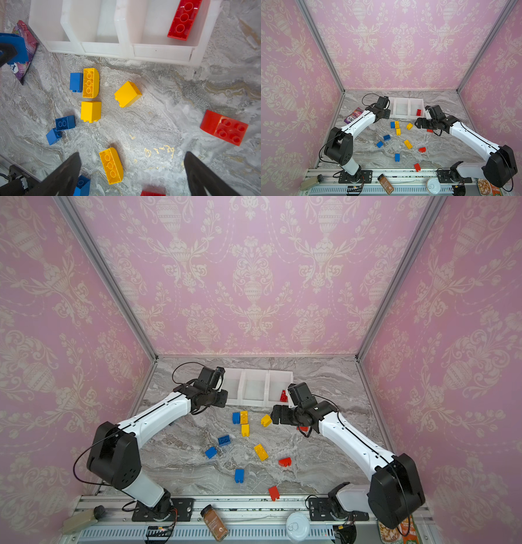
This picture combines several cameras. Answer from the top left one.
Q1. Left or right of the claw is the sloped red brick at 224,128?
A1. right

Q2. How far should I advance the hand so its fingertips are level with the sloped red brick at 224,128? In millimetres, please. Number only.
A2. 64

